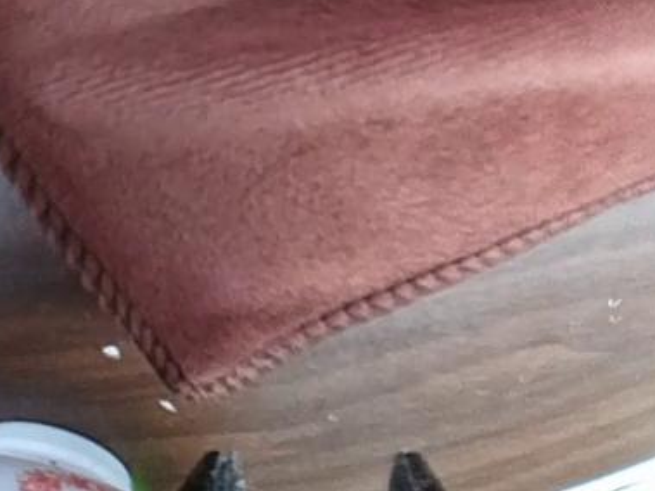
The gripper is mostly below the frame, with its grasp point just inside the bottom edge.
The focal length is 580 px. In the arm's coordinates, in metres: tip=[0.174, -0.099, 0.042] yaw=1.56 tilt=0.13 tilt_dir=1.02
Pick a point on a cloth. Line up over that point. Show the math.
Cloth: at (315, 26)
Going straight down, the gripper lands at: (293, 342)
Error right in the image ≈ 0.004 m
Error up in the image ≈ 0.069 m
Image right, in the arm's axes = (cos(yaw), sin(yaw)) = (cos(1.56), sin(1.56)) = (0.011, 1.000)
Image up, in the arm's axes = (-sin(yaw), cos(yaw)) = (-1.000, 0.011)
Move = error right · image right + error up · image up = 0.004 · (0.011, 1.000) + 0.069 · (-1.000, 0.011) = (-0.069, 0.005) m
Goal = tip + move = (0.174, -0.099) + (-0.069, 0.005) = (0.105, -0.094) m
Length of the move = √((-0.069)² + 0.005²) = 0.069 m
Lined up before the move (within 0.02 m)? 0.069 ≥ 0.02, so no
